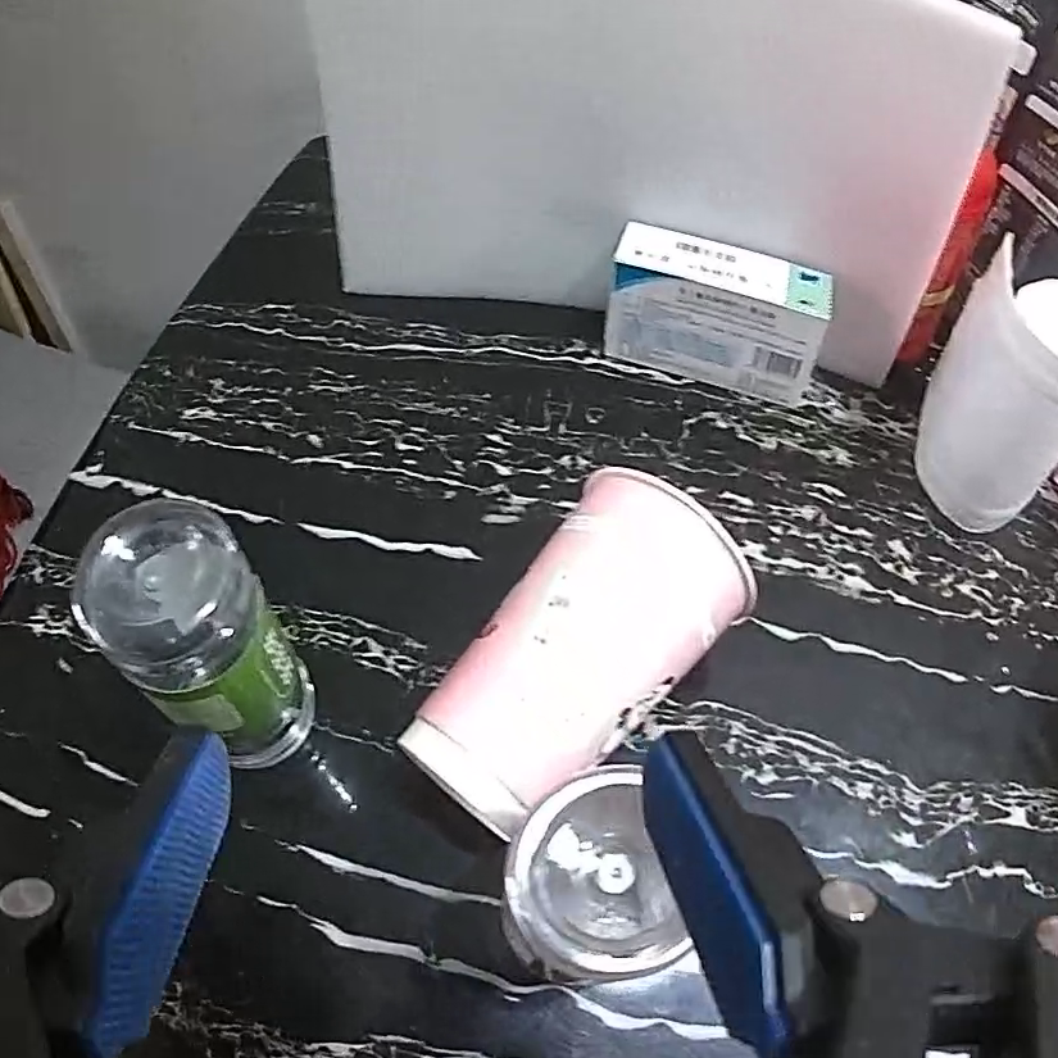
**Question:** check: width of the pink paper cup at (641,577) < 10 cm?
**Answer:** yep

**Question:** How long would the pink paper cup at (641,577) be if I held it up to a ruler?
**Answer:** about 14.4 cm

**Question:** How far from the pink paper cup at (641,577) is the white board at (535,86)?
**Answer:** about 26.5 cm

